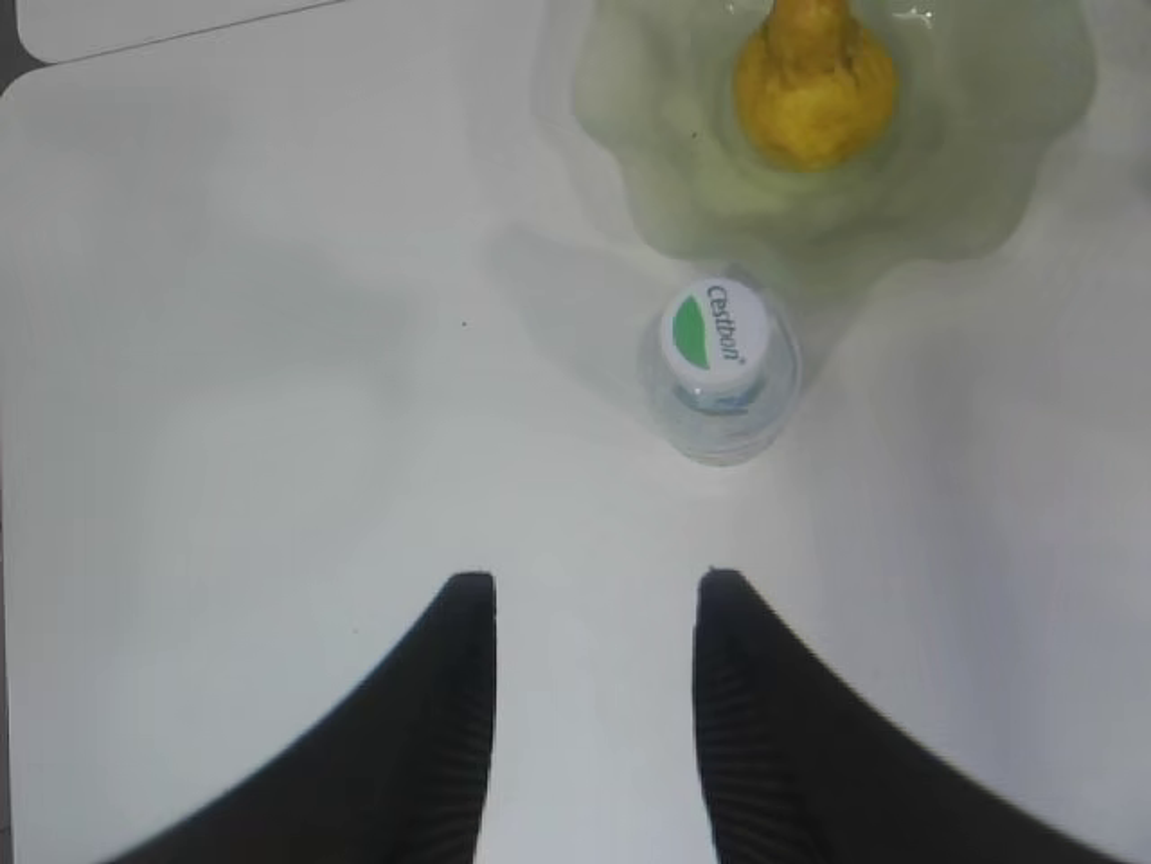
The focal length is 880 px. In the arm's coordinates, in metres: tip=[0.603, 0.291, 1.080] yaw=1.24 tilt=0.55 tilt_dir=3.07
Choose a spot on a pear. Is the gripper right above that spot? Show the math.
Pear: pixel (817, 80)
Spot straight below the gripper: (682, 573)
Gap right in the image ~ 0.060 m
Gap up in the image ~ 0.207 m
Image right, in the arm's axes = (cos(yaw), sin(yaw)) = (cos(1.24), sin(1.24)) = (0.325, 0.946)
Image up, in the arm's axes = (-sin(yaw), cos(yaw)) = (-0.946, 0.325)
Move = gap right * image right + gap up * image up = 0.060 * (0.325, 0.946) + 0.207 * (-0.946, 0.325) = (-0.176, 0.124) m
New position = tip + move = (0.603, 0.291) + (-0.176, 0.124) = (0.427, 0.415) m
Distance to move = sqrt((-0.176)**2 + 0.124**2) = 0.215 m
Lined up (within 0.02 m)? 0.215 >= 0.02, so no
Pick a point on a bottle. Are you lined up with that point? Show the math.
Bottle: pixel (722, 369)
Spot straight below the gripper: (682, 573)
Gap right in the image ~ 0.019 m
Gap up in the image ~ 0.062 m
Image right, in the arm's axes = (cos(yaw), sin(yaw)) = (cos(1.24), sin(1.24)) = (0.325, 0.946)
Image up, in the arm's axes = (-sin(yaw), cos(yaw)) = (-0.946, 0.325)
Move = gap right * image right + gap up * image up = 0.019 * (0.325, 0.946) + 0.062 * (-0.946, 0.325) = (-0.052, 0.038) m
New position = tip + move = (0.603, 0.291) + (-0.052, 0.038) = (0.551, 0.329) m
Distance to move = sqrt((-0.052)**2 + 0.038**2) = 0.064 m
Lined up (within 0.02 m)? 0.064 >= 0.02, so no
